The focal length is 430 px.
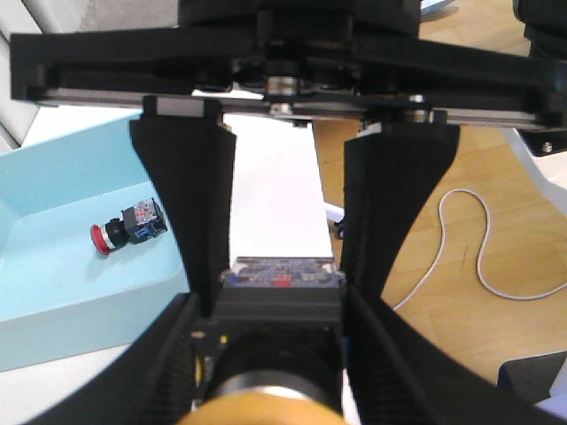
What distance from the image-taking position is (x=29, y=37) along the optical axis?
111mm

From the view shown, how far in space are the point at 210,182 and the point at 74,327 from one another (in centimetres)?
32.8

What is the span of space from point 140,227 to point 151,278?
2.29 inches

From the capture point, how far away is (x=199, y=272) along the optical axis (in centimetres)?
12.1

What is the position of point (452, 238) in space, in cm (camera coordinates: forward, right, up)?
(122.7, 47.3, -12.8)

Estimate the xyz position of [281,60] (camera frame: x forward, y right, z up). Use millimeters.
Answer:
(103, -1, 31)

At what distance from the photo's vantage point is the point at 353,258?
0.420 ft

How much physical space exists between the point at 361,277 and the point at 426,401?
62 millimetres

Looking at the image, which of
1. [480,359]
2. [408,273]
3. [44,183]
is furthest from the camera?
[408,273]

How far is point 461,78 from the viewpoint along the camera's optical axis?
0.363 feet

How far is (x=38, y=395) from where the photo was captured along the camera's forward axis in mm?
409

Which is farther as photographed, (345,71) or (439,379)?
(345,71)

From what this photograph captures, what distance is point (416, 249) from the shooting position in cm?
123.1

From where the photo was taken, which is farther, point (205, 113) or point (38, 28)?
point (38, 28)

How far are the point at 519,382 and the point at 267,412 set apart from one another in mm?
888

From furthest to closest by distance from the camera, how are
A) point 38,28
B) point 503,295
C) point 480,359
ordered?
point 503,295
point 480,359
point 38,28

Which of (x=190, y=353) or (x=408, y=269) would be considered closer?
(x=190, y=353)

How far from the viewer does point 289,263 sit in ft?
0.396

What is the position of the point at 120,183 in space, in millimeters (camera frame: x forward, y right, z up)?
(564, -211, 12)

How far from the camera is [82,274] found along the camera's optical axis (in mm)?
490

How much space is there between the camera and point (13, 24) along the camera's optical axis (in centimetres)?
76.1

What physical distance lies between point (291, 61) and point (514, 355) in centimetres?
111.6

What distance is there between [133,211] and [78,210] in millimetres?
121
